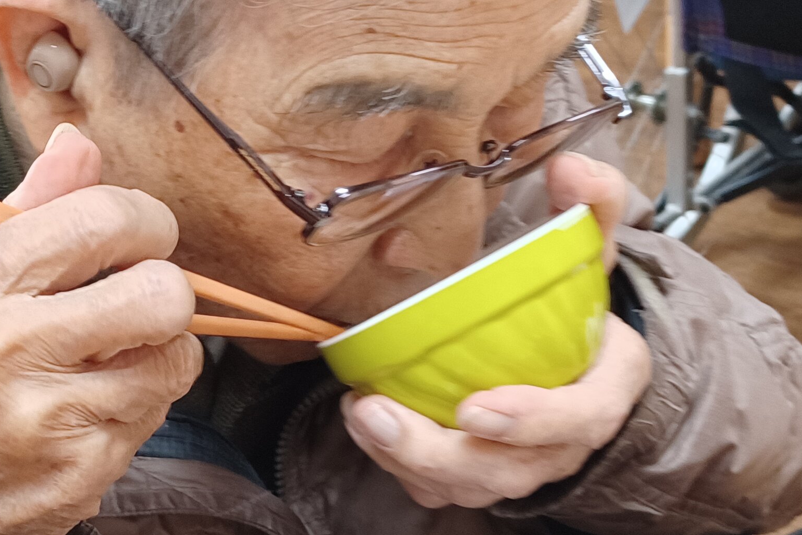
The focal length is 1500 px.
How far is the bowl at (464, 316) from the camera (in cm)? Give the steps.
Opposite edges: (340, 380), (603, 237)
Real span ≈ 9.9 cm
Apparent span = sqrt((603 - 340)^2 + (380 - 237)^2) = 299 px
Distance from the camera = focal length * real span / apparent span = 1500 * 9.9 / 299 = 49.7 cm
